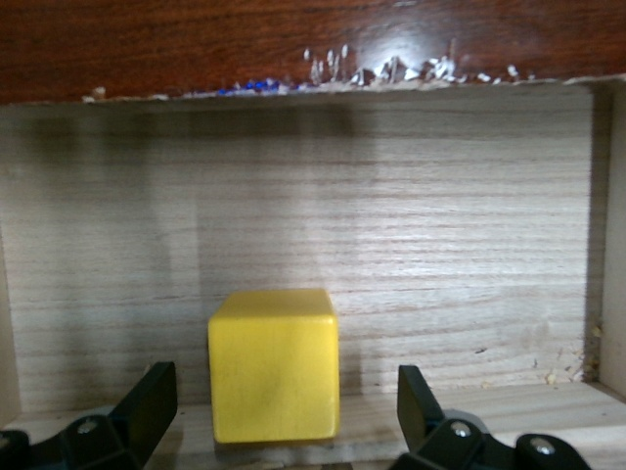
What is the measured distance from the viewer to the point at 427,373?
207mm

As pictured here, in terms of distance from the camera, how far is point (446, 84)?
0.366 ft

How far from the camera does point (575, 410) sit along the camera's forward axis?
7.55 inches

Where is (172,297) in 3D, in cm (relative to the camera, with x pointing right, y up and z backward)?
(-7.4, -3.1, -19.5)

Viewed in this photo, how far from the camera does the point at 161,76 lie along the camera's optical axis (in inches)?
4.27

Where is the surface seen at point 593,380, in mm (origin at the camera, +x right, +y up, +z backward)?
(156, -81, -211)

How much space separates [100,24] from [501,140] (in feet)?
0.607

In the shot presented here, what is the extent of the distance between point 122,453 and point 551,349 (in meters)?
0.215

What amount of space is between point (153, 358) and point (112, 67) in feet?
0.477

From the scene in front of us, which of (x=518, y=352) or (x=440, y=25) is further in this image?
(x=518, y=352)

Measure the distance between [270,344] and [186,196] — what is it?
0.089m

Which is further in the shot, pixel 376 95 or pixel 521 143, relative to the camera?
pixel 521 143

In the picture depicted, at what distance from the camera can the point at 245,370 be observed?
150 mm

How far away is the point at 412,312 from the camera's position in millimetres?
204

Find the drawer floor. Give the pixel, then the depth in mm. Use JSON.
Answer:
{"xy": [390, 244], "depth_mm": 201}

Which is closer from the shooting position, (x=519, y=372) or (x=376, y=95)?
(x=376, y=95)

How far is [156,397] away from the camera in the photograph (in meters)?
0.131

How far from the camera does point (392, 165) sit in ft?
0.648

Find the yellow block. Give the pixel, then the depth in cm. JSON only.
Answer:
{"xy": [274, 365], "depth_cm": 15.1}
